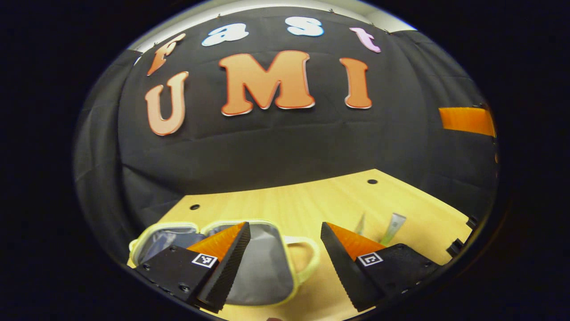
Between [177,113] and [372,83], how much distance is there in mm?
901

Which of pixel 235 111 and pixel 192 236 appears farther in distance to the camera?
pixel 235 111

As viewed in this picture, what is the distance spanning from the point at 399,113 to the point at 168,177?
127.1 centimetres

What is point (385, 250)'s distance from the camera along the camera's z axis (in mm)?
61

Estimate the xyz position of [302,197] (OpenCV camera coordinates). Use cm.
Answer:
(7.4, 16.9, 57.6)

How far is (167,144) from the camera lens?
46.9 centimetres

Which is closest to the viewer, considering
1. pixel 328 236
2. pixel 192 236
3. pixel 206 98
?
pixel 328 236

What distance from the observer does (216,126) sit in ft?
1.632

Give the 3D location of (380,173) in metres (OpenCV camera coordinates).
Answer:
(0.561, 0.073, 0.682)

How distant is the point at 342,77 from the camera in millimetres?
480

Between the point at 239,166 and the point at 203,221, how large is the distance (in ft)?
1.015

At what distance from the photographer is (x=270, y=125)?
21.44 inches

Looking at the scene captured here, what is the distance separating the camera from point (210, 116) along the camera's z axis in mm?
472

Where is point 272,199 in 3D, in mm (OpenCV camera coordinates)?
(-51, 179, 583)

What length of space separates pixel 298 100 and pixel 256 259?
0.608 m

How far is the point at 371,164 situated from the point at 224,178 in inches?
32.42

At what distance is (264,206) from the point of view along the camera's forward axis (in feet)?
1.742

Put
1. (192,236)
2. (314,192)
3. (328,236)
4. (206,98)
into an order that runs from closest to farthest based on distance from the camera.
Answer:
(328,236) → (192,236) → (206,98) → (314,192)

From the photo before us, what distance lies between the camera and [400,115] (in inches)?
21.01

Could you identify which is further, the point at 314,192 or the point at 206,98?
the point at 314,192

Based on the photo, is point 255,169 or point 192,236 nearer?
point 192,236

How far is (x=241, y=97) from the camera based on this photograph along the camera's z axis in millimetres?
463

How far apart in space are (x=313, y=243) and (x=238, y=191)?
49.5cm
